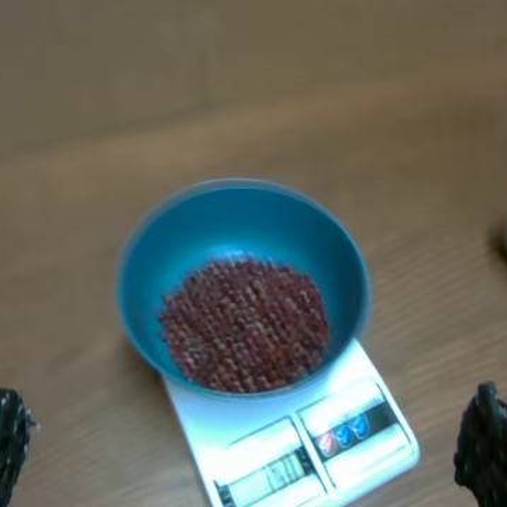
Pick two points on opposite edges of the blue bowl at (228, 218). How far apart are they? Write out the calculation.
Physical size ≈ 16.8 cm
Edges: (117, 288), (369, 288)
Size in the image = 369 − 117 = 252 px
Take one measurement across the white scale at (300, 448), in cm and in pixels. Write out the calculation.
Physical size ≈ 15.7 cm
Edges: (193, 456), (399, 411)
Size in the image = √((399 − 193)² + (456 − 411)²) = 211 px
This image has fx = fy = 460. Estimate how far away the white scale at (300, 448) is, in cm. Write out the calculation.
Distance from the camera = focal length × physical size ÷ size in the image = 460 × 15.7 ÷ 211 = 34.2 cm
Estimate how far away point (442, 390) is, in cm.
37.7
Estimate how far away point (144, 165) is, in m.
0.511
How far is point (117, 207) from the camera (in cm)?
47.3
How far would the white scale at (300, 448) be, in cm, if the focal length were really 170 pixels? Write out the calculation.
Distance from the camera = focal length × physical size ÷ size in the image = 170 × 15.7 ÷ 211 = 12.6 cm
